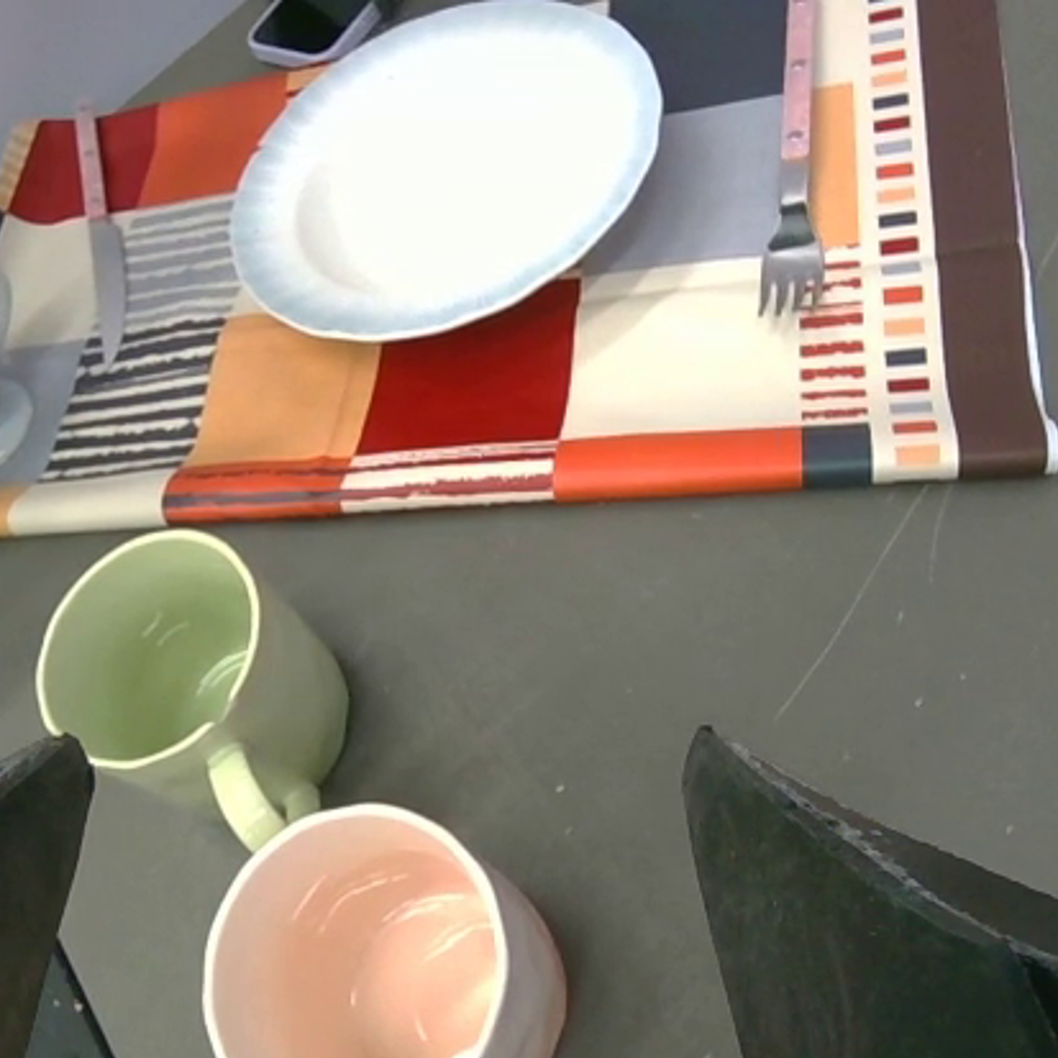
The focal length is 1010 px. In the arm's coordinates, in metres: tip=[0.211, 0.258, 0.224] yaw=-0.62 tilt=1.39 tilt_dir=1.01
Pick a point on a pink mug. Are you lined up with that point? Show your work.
Pink mug: at (388, 984)
Going straight down, the gripper lands at: (611, 987)
Offset right in the picture ≈ -0.074 m
Offset up in the picture ≈ 0.004 m
Picture right, in the arm's axes = (cos(yaw), sin(yaw)) = (cos(-0.62), sin(-0.62)) = (0.814, -0.581)
Picture up, in the arm's axes = (-sin(yaw), cos(yaw)) = (0.581, 0.814)
Move = offset right · picture right + offset up · picture up = -0.074 · (0.814, -0.581) + 0.004 · (0.581, 0.814) = (-0.058, 0.046) m
Goal = tip + move = (0.211, 0.258) + (-0.058, 0.046) = (0.153, 0.304) m
Distance to move = √((-0.058)² + 0.046²) = 0.074 m
Lined up (within 0.02 m)? 0.074 ≥ 0.02, so no
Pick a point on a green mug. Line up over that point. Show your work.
Green mug: at (198, 692)
Going straight down, the gripper lands at: (611, 987)
Offset right in the picture ≈ -0.155 m
Offset up in the picture ≈ 0.121 m
Picture right, in the arm's axes = (cos(yaw), sin(yaw)) = (cos(-0.62), sin(-0.62)) = (0.814, -0.581)
Picture up, in the arm's axes = (-sin(yaw), cos(yaw)) = (0.581, 0.814)
Move = offset right · picture right + offset up · picture up = -0.155 · (0.814, -0.581) + 0.121 · (0.581, 0.814) = (-0.056, 0.189) m
Goal = tip + move = (0.211, 0.258) + (-0.056, 0.189) = (0.155, 0.447) m
Distance to move = √((-0.056)² + 0.189²) = 0.197 m
Lined up before the move (within 0.02 m)? 0.197 ≥ 0.02, so no
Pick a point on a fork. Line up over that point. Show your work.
Fork: at (790, 270)
Going straight down, the gripper lands at: (611, 987)
Offset right in the picture ≈ 0.104 m
Offset up in the picture ≈ 0.273 m
Picture right, in the arm's axes = (cos(yaw), sin(yaw)) = (cos(-0.62), sin(-0.62)) = (0.814, -0.581)
Picture up, in the arm's axes = (-sin(yaw), cos(yaw)) = (0.581, 0.814)
Move = offset right · picture right + offset up · picture up = 0.104 · (0.814, -0.581) + 0.273 · (0.581, 0.814) = (0.243, 0.162) m
Goal = tip + move = (0.211, 0.258) + (0.243, 0.162) = (0.454, 0.420) m
Distance to move = √(0.243² + 0.162²) = 0.292 m
Lined up before the move (within 0.02 m)? 0.292 ≥ 0.02, so no
